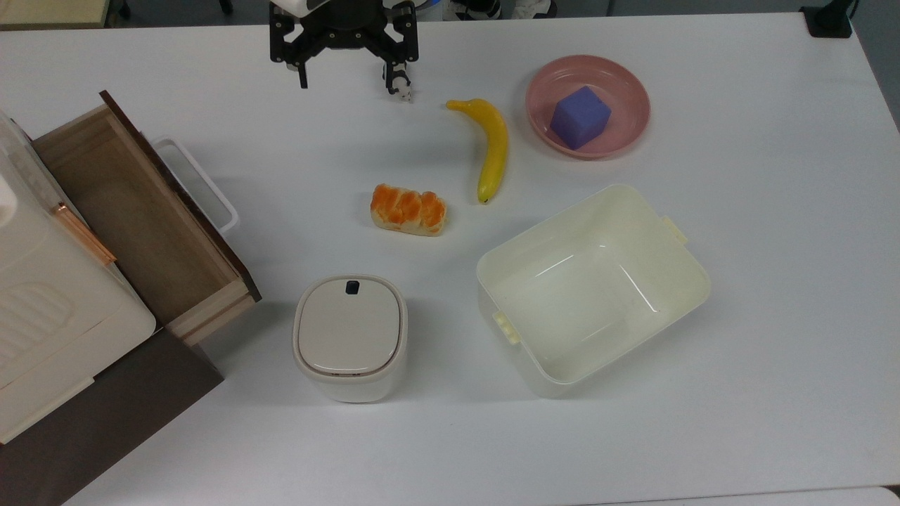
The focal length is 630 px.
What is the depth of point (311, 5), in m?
0.501
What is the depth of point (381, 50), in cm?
63.3
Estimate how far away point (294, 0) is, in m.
0.484
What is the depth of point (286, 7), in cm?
49.4
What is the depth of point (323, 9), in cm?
55.7
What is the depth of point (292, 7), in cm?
48.9
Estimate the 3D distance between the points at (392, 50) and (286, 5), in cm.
18.1
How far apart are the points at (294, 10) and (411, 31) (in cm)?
15.8
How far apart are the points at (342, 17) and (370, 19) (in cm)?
2.9
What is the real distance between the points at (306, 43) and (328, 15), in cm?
7.5
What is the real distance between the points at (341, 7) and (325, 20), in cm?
2.4
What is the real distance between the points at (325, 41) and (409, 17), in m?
0.085
